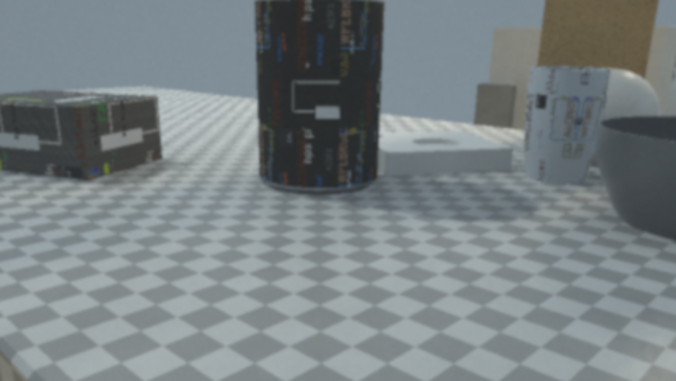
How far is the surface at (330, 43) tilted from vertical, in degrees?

0 degrees

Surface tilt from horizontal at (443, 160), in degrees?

90 degrees

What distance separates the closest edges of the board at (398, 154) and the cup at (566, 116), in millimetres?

10mm

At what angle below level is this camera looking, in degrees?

14 degrees

